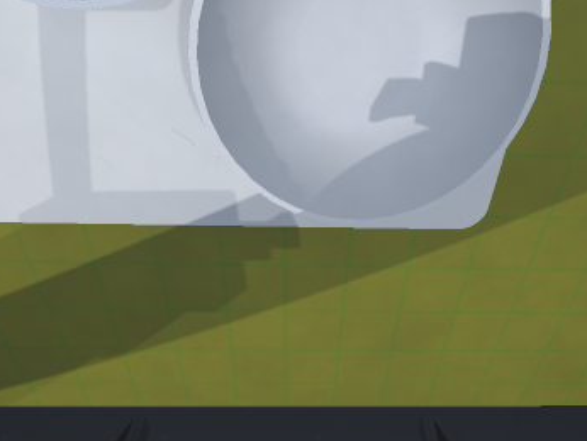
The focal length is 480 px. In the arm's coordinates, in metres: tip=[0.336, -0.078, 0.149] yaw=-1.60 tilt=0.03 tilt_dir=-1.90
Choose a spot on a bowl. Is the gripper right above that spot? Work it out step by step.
Bowl: pixel (367, 68)
Going straight down, the gripper lands at: (290, 197)
Offset right in the picture ≈ 0.037 m
Offset up in the picture ≈ 0.047 m
Picture right, in the arm's axes = (cos(yaw), sin(yaw)) = (cos(-1.60), sin(-1.60)) = (-0.029, -1.000)
Picture up, in the arm's axes = (-sin(yaw), cos(yaw)) = (1.000, -0.029)
Move = offset right · picture right + offset up · picture up = 0.037 · (-0.029, -1.000) + 0.047 · (1.000, -0.029) = (0.046, -0.038) m
New position = tip + move = (0.336, -0.078) + (0.046, -0.038) = (0.382, -0.116) m
Length of the move = √(0.046² + (-0.038)²) = 0.060 m
Lined up (within 0.02 m)? 0.060 ≥ 0.02, so no
